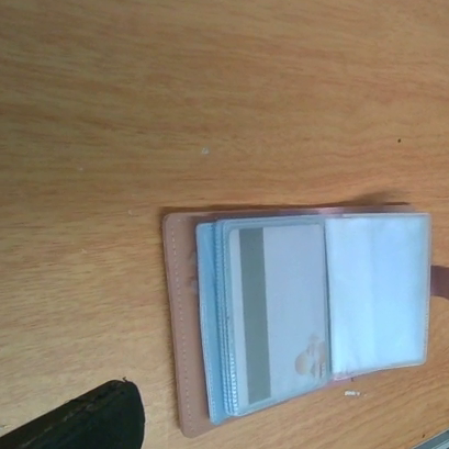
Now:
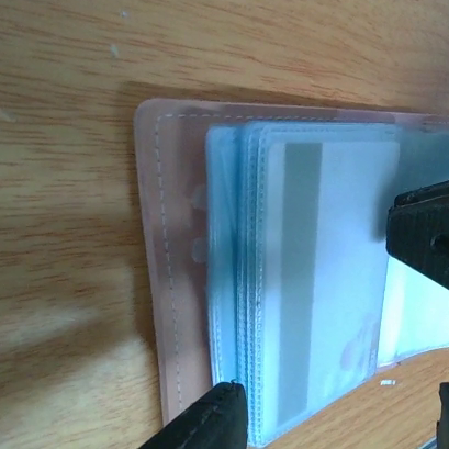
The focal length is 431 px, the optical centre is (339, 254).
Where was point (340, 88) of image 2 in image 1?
[263, 200]
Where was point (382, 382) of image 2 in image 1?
[346, 393]
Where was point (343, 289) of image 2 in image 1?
[282, 320]
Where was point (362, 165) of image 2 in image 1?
[280, 242]
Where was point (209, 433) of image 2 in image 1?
on the gripper
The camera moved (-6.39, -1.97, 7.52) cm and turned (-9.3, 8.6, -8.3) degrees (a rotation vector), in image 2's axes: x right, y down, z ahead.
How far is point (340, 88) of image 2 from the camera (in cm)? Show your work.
Match in image 1: (263, 200)
Lens distortion: small
Without the rotation = (263, 200) rotated by (9.3, -8.6, 8.3) degrees = (205, 107)
Disparity in x = 205 - 340 = -135 px
Pixels from centre = 205 - 339 = -134 px
Depth = (focal length × move right - pixels from centre × move ahead) / disparity = (431 × (-6.39) - (-134) × 7.52) / (-135) = (-2754.09 - (-1007.68)) / (-135) = -1746.41 / (-135) = 12.9 cm
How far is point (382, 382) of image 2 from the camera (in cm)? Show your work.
Match in image 1: (346, 393)
Lens distortion: small
Without the rotation = (346, 393) rotated by (9.3, -8.6, 8.3) degrees = (267, 315)
Disparity in x = 267 - 382 = -115 px
Pixels from centre = 267 - 339 = -72 px
Depth = (focal length × move right - pixels from centre × move ahead) / disparity = (431 × (-6.39) - (-72) × 7.52) / (-115) = (-2754.09 - (-541.44)) / (-115) = -2212.65 / (-115) = 19.2 cm
